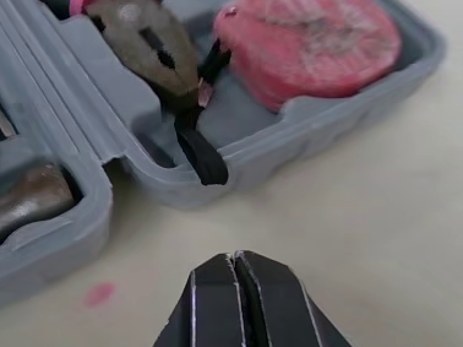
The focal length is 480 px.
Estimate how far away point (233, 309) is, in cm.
7.1
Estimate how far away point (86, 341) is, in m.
0.130
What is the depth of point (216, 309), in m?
0.071
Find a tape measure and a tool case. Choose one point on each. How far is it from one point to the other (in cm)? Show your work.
Tape measure: pixel (303, 34), depth ≈ 16.6 cm
Tool case: pixel (82, 112), depth ≈ 14.6 cm
Difference in the image plane ≈ 7.9 cm
Depth difference = 16.6 − 14.6 = 2.0 cm
Straight-line distance = √(difference in the image plane² + depth difference²) = √(7.9² + 2.0²) = 8.1 cm
